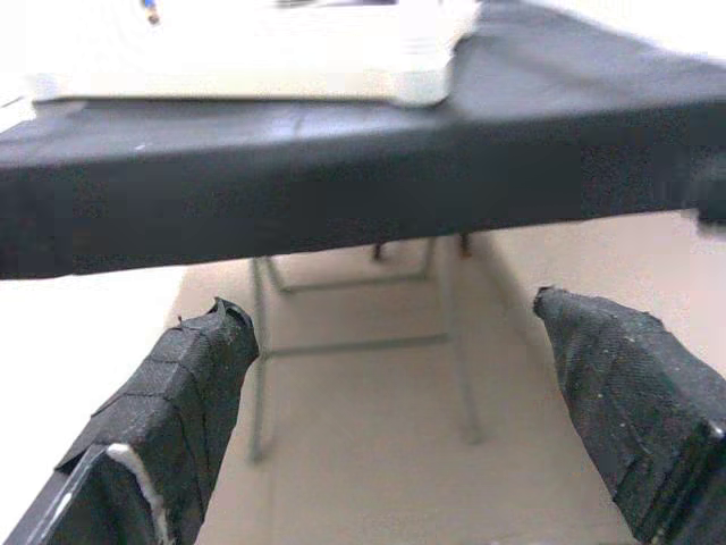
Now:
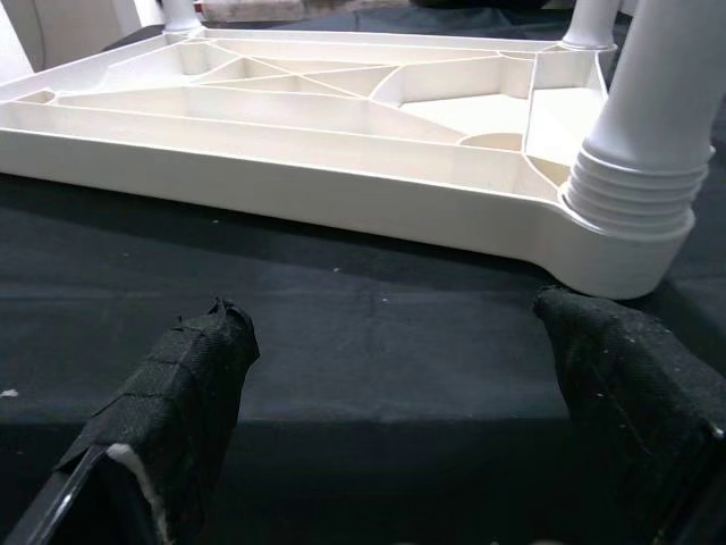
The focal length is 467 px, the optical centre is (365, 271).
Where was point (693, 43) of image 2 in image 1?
out of view
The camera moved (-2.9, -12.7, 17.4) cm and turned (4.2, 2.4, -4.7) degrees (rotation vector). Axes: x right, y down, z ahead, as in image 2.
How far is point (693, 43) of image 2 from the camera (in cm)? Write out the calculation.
In image 1: out of view, so can't triangulate
Estimated depth ≈ 15.0 cm
